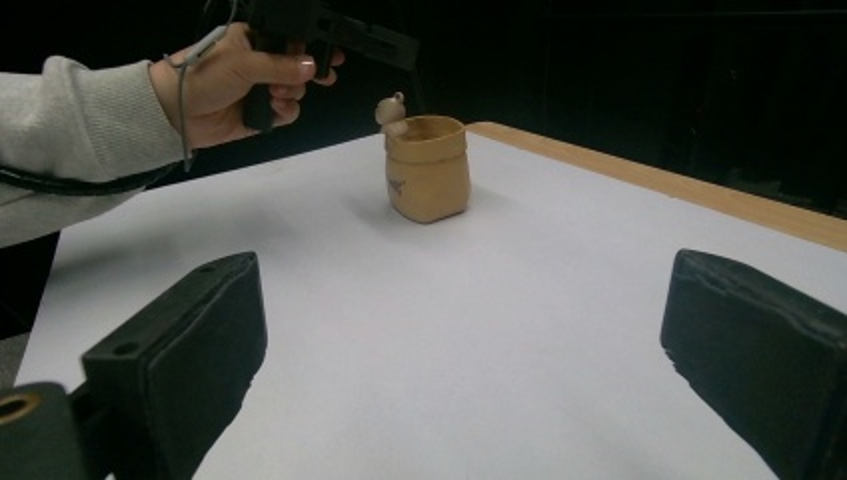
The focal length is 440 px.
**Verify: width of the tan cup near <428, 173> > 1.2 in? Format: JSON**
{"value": true}

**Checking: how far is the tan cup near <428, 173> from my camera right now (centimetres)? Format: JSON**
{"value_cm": 36.7}

